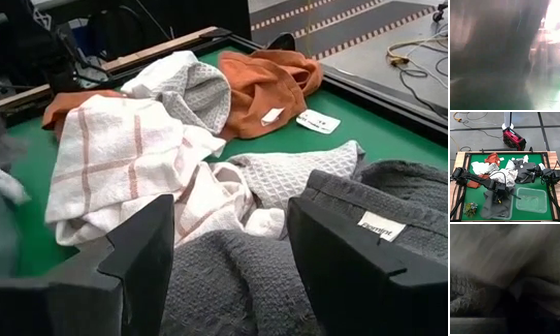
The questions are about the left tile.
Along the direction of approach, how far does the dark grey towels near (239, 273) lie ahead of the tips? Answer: 21 mm
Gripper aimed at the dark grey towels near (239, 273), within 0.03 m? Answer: no
